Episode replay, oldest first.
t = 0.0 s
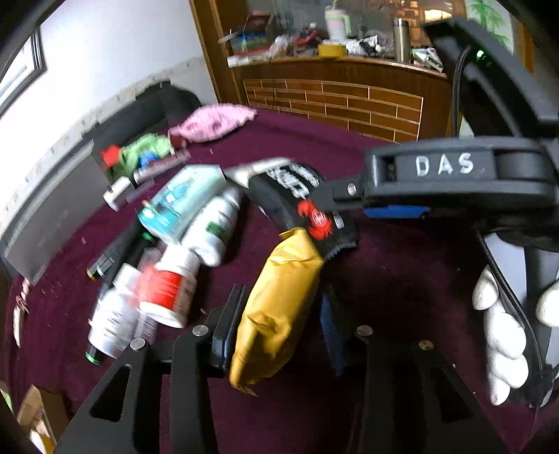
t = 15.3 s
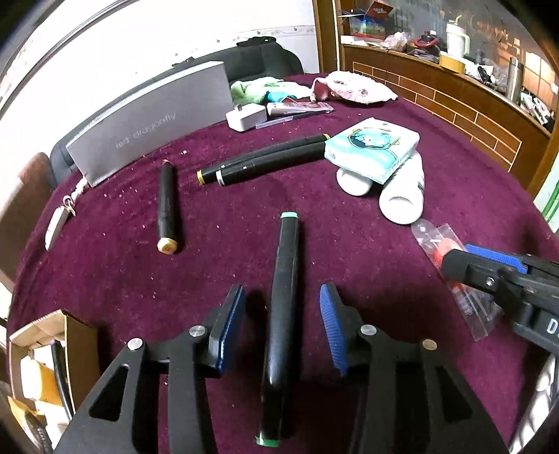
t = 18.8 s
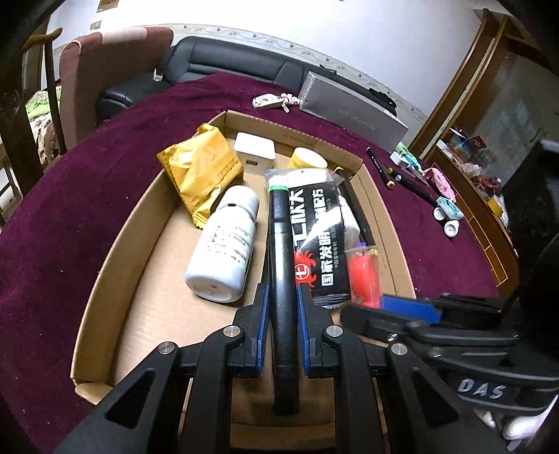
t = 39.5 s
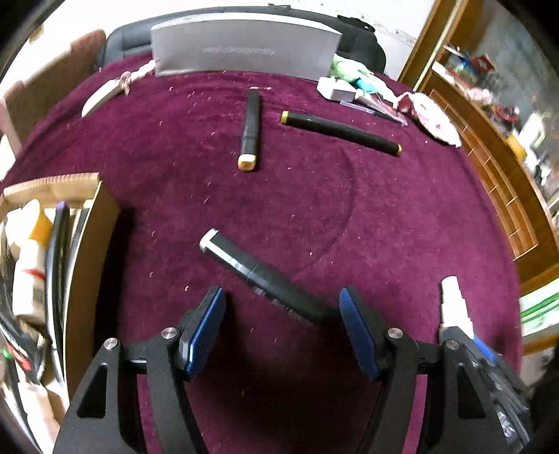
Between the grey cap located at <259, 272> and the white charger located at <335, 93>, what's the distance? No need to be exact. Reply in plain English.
~27 centimetres
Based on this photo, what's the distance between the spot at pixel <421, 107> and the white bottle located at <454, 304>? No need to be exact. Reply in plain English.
I get 33 centimetres.
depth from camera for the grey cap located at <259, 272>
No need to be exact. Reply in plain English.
Approximately 12 centimetres.
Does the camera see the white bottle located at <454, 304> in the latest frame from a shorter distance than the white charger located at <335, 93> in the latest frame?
yes
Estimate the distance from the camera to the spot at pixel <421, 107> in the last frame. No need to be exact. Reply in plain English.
It's 26 centimetres away.
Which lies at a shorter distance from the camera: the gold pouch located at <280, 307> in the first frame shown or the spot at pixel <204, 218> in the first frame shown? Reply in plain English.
Pretty sure it's the gold pouch located at <280, 307> in the first frame shown.
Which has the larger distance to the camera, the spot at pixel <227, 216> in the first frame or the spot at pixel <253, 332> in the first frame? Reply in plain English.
I'd go with the spot at pixel <227, 216> in the first frame.
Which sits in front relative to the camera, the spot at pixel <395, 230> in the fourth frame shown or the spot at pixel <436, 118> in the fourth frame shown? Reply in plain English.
It's the spot at pixel <395, 230> in the fourth frame shown.
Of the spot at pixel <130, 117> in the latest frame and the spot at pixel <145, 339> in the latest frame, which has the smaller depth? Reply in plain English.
Going with the spot at pixel <145, 339> in the latest frame.
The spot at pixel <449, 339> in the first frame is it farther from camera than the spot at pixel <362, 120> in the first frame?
no
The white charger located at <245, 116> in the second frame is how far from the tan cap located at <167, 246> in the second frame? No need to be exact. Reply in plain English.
Just about 20 centimetres.
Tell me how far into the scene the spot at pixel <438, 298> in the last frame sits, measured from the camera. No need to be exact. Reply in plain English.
15 centimetres, roughly.
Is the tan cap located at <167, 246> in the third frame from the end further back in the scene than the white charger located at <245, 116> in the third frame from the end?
no
